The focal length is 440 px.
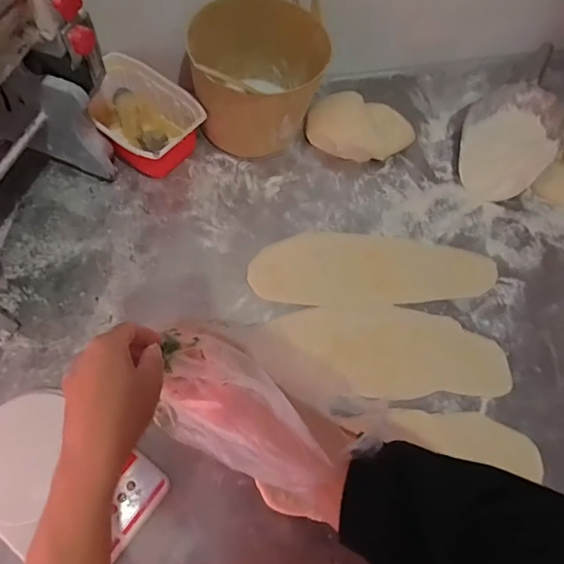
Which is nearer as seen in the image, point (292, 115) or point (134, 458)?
point (134, 458)

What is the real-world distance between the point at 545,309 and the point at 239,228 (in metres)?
0.47

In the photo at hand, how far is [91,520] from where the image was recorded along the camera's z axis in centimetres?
25.7

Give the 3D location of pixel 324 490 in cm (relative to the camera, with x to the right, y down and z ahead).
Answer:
(3.3, 17.1, 36.5)

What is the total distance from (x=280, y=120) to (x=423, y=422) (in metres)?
0.45

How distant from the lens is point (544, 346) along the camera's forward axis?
65.8 cm

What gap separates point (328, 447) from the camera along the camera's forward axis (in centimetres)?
36.8

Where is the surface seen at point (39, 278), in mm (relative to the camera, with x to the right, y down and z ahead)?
(-349, -6, 596)

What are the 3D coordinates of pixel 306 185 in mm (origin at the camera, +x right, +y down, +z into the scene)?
(37, -158, 719)

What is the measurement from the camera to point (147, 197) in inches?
26.45

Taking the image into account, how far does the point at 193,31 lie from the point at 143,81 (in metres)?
0.13

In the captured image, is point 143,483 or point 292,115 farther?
point 292,115

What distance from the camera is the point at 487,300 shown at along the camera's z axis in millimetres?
675

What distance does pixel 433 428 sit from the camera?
0.56 metres

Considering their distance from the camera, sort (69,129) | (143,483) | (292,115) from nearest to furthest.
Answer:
(143,483), (69,129), (292,115)

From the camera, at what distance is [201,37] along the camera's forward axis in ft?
2.38

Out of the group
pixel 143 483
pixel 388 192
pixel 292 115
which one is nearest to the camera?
pixel 143 483

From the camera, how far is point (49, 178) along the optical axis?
663 mm

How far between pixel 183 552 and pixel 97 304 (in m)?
0.33

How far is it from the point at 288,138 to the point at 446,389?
444 mm

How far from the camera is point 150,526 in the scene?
1.600 ft

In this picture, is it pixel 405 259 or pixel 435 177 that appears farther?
pixel 435 177

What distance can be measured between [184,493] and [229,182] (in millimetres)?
455
